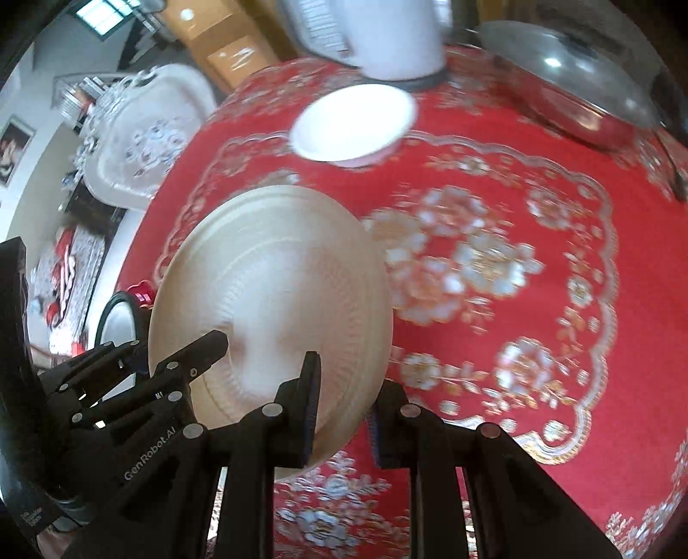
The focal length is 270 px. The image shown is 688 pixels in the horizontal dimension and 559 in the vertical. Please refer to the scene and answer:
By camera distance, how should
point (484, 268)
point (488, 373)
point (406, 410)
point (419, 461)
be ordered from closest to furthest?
point (419, 461) → point (406, 410) → point (488, 373) → point (484, 268)

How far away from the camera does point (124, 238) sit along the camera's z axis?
6.756 feet

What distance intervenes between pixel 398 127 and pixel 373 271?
19.1cm

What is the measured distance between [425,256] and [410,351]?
0.08 m

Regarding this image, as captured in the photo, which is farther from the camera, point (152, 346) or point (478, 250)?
point (478, 250)

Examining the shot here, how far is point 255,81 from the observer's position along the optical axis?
0.46 meters

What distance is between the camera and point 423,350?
0.624 feet

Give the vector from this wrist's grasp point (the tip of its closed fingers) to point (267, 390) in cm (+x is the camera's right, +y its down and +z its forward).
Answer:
(-4.5, 2.2, 1.7)

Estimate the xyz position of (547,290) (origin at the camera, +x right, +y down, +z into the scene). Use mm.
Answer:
(165, -1, 166)

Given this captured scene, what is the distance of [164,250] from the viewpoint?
35.1 centimetres

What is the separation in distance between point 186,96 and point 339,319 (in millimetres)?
838

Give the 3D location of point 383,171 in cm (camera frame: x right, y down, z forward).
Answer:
(4.3, -12.2, 24.8)

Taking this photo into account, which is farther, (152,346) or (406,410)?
(152,346)

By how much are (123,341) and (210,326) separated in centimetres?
21.5

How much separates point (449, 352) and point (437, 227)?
0.10 m

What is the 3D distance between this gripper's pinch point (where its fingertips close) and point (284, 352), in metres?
0.04

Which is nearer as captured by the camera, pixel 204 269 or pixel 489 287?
pixel 204 269

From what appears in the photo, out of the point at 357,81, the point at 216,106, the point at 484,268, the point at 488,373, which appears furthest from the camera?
the point at 216,106

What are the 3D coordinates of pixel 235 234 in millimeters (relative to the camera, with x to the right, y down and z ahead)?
(-64, -35, 150)

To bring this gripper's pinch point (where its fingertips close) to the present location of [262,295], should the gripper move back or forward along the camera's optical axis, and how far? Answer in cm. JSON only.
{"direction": "forward", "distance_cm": 3.0}

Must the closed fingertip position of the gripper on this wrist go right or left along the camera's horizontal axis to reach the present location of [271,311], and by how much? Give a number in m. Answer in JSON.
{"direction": "left", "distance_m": 0.043}

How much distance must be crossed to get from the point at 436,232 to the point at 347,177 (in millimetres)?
113

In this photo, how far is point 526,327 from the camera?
166mm

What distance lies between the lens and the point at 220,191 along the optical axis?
0.34m

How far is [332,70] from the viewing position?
1.170ft

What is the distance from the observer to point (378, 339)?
0.311ft

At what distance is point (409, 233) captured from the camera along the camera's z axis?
0.722 ft
